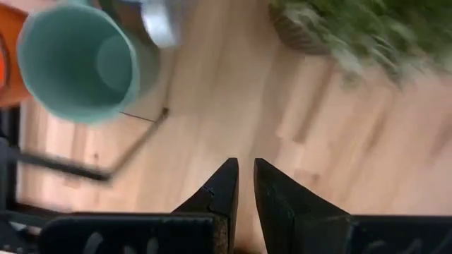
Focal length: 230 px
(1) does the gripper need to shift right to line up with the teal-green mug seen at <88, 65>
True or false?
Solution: False.
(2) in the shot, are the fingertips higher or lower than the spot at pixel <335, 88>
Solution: Lower.
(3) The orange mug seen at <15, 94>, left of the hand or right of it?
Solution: Left.
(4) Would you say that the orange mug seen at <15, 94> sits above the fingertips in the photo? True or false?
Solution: True.
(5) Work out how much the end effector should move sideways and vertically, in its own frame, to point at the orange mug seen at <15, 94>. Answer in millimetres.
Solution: 174 millimetres to the left, 21 millimetres up.
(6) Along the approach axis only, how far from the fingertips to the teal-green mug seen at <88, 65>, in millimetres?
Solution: 142 millimetres.
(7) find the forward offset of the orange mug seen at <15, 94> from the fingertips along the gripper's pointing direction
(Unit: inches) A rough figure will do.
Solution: 3 inches.
